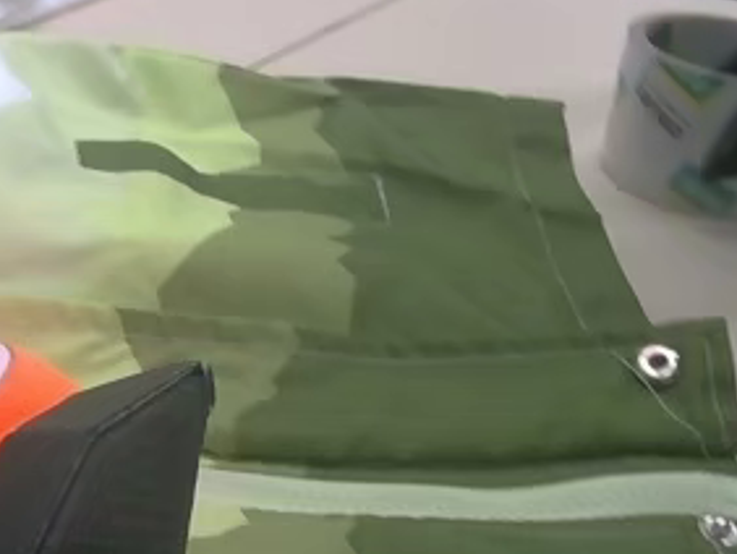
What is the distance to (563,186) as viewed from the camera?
39.9cm

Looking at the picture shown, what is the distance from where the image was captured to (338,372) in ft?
0.965

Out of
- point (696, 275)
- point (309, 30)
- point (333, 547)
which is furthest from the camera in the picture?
point (309, 30)

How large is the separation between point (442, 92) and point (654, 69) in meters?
0.086

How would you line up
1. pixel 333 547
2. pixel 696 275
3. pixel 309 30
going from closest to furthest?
pixel 333 547
pixel 696 275
pixel 309 30

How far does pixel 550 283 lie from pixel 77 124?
0.523ft

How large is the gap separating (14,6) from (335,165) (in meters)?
0.276

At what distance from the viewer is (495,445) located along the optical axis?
28.0cm

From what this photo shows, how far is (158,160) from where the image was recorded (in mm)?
329

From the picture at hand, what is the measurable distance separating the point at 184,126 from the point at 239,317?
85 mm

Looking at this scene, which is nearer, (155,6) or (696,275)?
(696,275)

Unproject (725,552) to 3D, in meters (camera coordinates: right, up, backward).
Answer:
(0.089, -0.069, -0.247)

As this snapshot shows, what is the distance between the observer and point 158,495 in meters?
0.087

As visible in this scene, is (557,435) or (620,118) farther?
(620,118)

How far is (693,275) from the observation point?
0.395 metres

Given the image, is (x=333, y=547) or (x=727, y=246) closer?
(x=333, y=547)

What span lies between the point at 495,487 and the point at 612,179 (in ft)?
0.745

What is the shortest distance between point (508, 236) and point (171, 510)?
0.286 meters

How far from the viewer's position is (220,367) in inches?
11.37

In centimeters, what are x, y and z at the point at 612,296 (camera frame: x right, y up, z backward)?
(8.4, -0.7, -34.9)

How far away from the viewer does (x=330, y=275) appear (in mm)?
314

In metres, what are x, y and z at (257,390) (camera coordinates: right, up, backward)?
(-0.030, -0.031, -0.284)

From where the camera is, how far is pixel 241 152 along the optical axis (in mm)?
358
